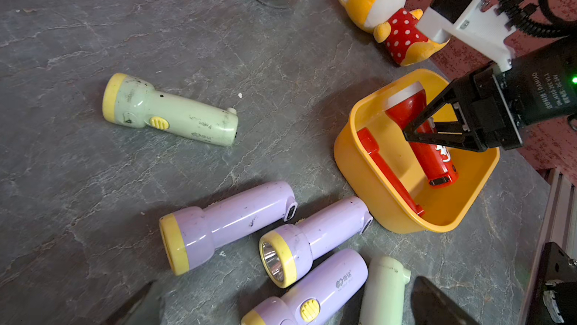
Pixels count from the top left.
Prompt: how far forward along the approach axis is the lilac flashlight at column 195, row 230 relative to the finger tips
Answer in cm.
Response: 8.3

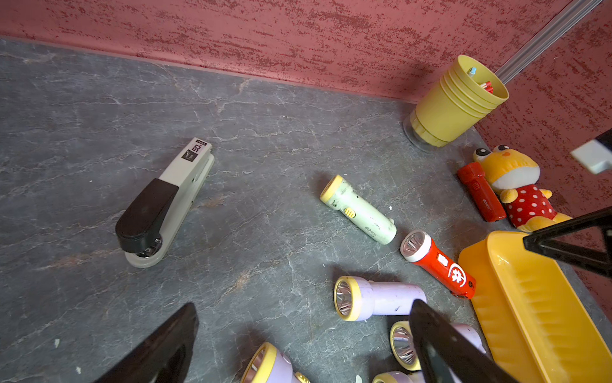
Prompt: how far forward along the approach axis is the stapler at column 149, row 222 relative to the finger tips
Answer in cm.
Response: 9.8

